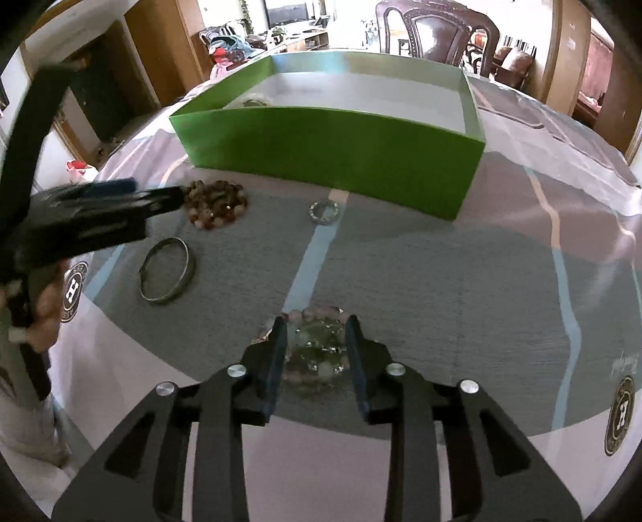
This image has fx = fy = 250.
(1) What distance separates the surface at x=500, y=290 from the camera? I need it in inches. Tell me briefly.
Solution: From where the picture was taken, the surface at x=500, y=290 is about 5.4 inches away.
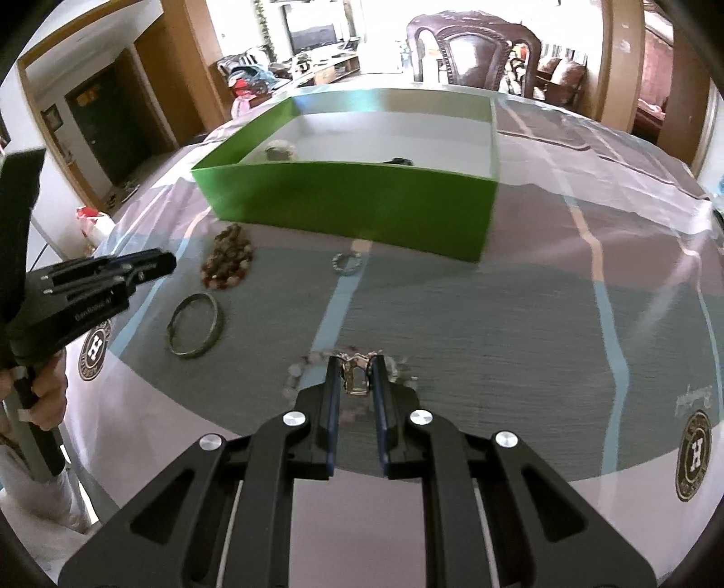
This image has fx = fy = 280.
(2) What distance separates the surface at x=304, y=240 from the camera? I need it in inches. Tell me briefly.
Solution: From where the picture was taken, the surface at x=304, y=240 is about 9.4 inches away.
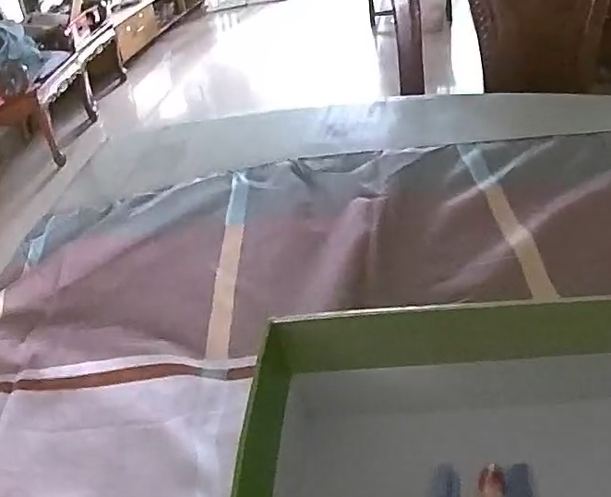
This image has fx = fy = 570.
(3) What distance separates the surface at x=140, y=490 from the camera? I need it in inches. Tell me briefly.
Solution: From where the picture was taken, the surface at x=140, y=490 is about 10.6 inches away.
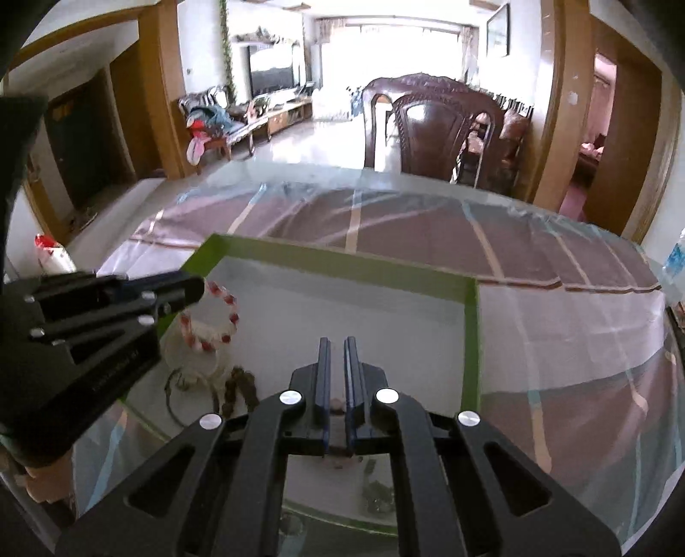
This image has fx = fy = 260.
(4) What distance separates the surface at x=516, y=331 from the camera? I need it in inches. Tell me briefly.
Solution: From where the picture was taken, the surface at x=516, y=331 is about 9.8 inches away.
